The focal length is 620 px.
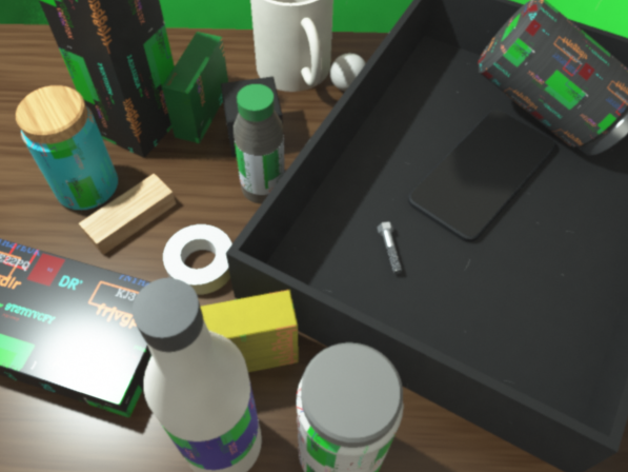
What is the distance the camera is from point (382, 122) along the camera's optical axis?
64.9 centimetres

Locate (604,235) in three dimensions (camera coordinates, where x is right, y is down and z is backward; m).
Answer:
(0.266, 0.000, -0.576)

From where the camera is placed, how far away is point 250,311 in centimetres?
45.2

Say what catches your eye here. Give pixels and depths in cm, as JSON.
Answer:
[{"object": "box", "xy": [36, 321], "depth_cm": 48.9}, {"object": "mug", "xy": [292, 34], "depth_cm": 61.2}, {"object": "jar", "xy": [564, 78], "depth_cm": 55.7}]

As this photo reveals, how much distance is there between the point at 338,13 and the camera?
97.2 cm

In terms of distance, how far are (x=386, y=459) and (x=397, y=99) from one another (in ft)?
1.23

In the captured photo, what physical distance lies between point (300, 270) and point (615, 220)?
29.8cm

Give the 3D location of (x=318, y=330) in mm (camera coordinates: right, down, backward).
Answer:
(3, 76, -499)

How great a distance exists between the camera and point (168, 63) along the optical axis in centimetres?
59.2

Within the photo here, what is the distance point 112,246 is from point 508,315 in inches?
14.04

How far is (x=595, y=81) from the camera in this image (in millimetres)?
557

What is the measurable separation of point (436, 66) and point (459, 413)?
1.279ft

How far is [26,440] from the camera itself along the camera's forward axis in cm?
47.0

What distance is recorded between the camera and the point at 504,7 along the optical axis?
64.8 centimetres

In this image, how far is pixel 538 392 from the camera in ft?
1.62
